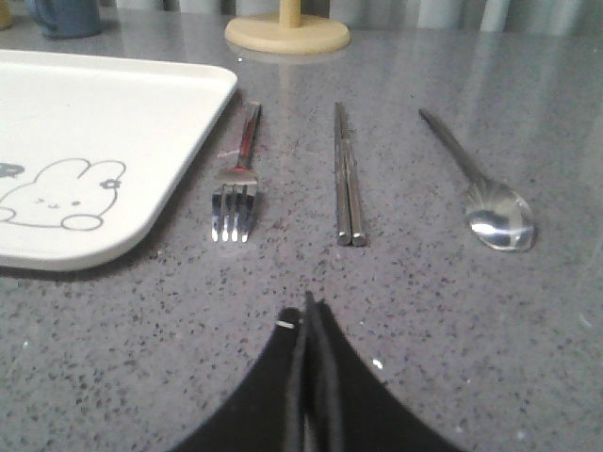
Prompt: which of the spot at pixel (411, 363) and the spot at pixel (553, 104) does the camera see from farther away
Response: The spot at pixel (553, 104)

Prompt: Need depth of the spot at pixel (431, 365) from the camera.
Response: About 174 mm

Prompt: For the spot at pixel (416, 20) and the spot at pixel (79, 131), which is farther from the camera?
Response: The spot at pixel (416, 20)

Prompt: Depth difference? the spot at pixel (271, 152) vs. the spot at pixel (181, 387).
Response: About 151 mm

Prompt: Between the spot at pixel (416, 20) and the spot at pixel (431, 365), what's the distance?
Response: About 584 mm

